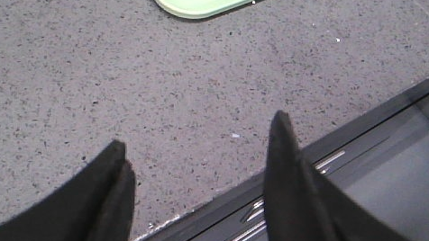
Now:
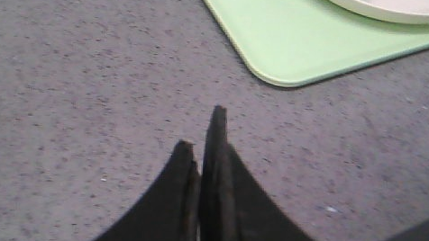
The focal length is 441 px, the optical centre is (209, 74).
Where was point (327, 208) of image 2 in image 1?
[231, 134]
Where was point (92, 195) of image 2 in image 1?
out of view
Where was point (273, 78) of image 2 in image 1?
[181, 11]
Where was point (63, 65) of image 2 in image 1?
out of view
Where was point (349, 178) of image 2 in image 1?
[254, 105]
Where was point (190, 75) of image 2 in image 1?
[92, 11]
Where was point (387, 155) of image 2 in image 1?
[291, 80]
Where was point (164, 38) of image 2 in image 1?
out of view
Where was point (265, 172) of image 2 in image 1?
[172, 106]
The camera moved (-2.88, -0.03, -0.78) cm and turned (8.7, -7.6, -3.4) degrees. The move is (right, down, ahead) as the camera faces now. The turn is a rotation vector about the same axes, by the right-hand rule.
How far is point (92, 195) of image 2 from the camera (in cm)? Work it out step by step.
Match in image 1: out of view, so can't triangulate
Estimated depth ≈ 30.0 cm
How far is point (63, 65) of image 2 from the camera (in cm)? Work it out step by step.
Match in image 1: out of view, so can't triangulate
Estimated depth ≈ 37.6 cm
